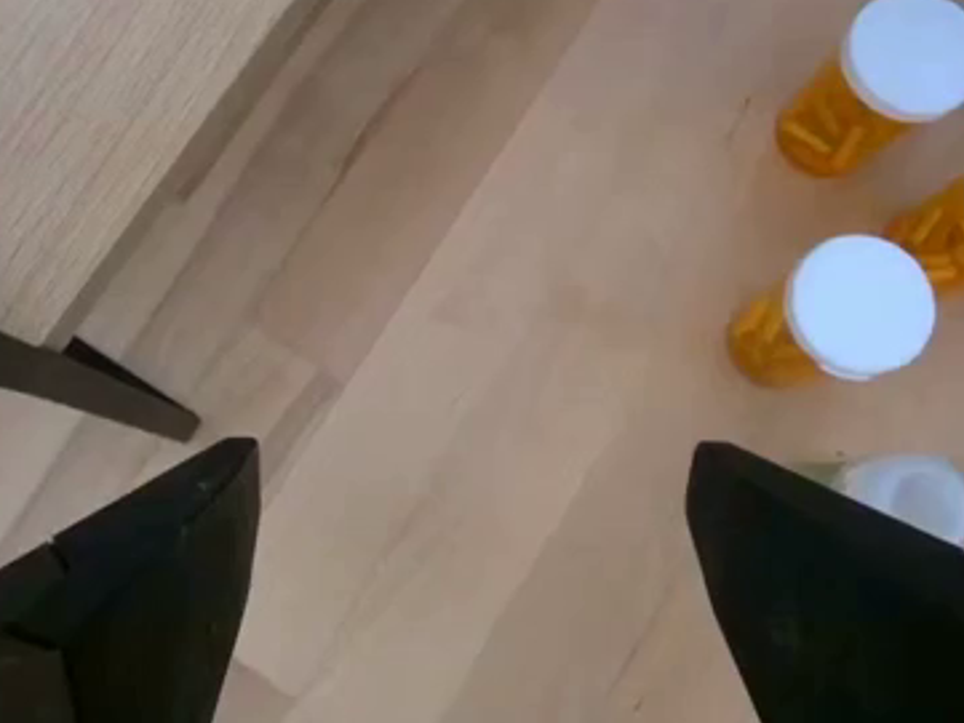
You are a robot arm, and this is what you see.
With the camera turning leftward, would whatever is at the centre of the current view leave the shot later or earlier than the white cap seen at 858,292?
later
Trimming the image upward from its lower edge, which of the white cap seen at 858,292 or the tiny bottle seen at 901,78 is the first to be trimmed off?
the white cap
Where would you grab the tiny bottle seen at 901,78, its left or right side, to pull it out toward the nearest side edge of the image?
right
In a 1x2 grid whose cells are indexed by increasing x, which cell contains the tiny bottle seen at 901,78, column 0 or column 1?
column 1
